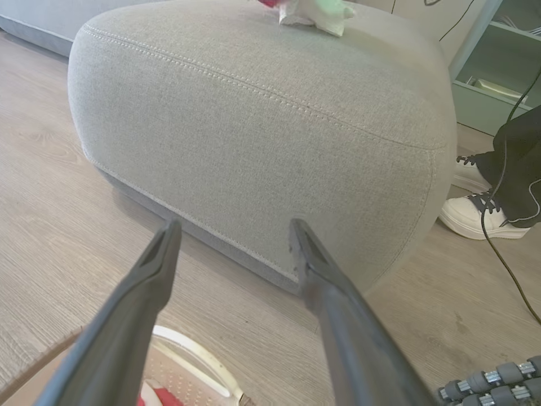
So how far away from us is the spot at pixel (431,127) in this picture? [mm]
About 297 millimetres
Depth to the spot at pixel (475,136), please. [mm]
About 1356 millimetres
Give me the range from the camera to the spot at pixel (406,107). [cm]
About 29.6 centimetres
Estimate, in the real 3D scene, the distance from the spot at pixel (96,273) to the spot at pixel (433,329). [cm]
About 61.1 centimetres
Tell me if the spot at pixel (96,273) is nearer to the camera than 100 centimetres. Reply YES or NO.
YES
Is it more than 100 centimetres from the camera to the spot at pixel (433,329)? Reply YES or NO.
NO
